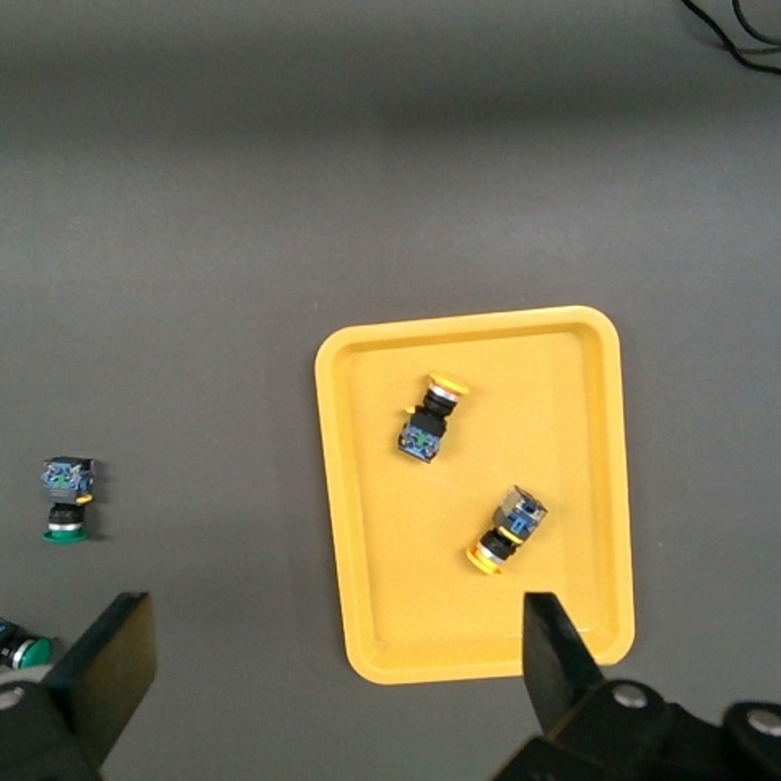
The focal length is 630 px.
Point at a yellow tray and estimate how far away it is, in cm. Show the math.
Pixel: (537, 423)
Edge pixels: (463, 318), (496, 676)
Span in pixels = sqrt((496 - 463)^2 + (676 - 318)^2) = 360 px
Actual span: about 33.1 cm
Depth = focal length * actual span / span in pixels = 630 * 33.1 / 360 = 57.9 cm
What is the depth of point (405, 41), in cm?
55.2
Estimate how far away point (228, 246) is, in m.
0.578
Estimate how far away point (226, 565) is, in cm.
61.0
